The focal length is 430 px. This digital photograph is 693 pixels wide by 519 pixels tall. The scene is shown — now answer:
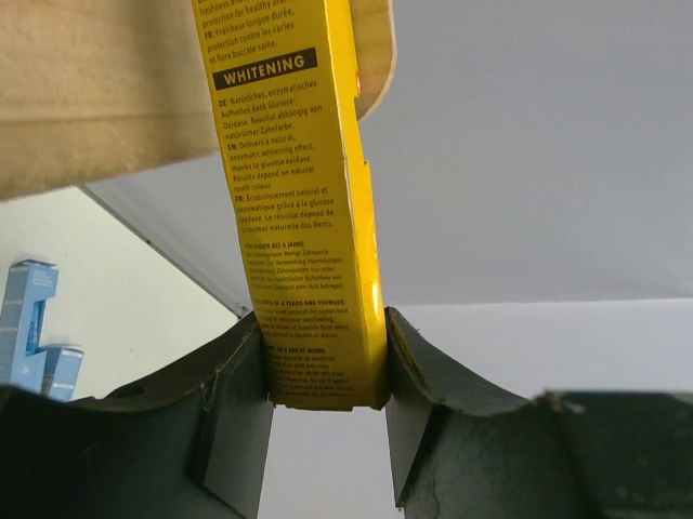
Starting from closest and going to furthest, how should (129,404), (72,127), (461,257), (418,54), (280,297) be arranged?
(129,404)
(72,127)
(280,297)
(418,54)
(461,257)

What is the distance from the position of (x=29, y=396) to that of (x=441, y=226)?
0.659m

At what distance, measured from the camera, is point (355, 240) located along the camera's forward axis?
0.103 m

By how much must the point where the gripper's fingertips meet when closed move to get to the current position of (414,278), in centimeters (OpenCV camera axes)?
(14.0, 1.0, 67.7)

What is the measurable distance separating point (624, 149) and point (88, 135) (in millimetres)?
582

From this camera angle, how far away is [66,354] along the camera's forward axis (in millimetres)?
507

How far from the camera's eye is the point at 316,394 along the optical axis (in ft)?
0.385

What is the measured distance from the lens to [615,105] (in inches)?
17.96

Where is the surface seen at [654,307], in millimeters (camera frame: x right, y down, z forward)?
(594, 83, 805)

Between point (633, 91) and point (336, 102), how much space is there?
0.483m

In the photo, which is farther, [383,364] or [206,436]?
[383,364]

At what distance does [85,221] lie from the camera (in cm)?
59.1

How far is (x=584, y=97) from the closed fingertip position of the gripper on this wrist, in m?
0.445

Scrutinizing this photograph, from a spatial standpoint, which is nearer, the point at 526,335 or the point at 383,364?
the point at 383,364

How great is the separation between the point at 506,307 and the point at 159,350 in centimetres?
67.2

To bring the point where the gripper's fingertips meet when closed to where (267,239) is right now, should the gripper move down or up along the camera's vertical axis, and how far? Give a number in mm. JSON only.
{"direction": "up", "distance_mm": 23}

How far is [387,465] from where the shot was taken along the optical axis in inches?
31.25

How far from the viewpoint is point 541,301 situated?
34.28 inches

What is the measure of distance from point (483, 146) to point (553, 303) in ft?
1.597

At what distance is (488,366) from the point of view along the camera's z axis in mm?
831

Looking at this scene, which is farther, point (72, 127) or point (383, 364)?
point (383, 364)

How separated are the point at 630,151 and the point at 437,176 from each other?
23.0cm

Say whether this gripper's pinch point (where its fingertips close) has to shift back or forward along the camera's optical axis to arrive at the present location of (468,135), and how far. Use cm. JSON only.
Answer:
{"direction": "forward", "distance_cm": 35.5}

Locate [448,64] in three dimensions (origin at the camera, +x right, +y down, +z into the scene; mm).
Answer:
(105, -201, 425)

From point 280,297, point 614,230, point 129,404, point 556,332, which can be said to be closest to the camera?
point 129,404

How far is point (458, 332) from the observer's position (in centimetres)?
88.0

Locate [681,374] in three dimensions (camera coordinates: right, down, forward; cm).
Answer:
(59.3, 19.4, 74.0)
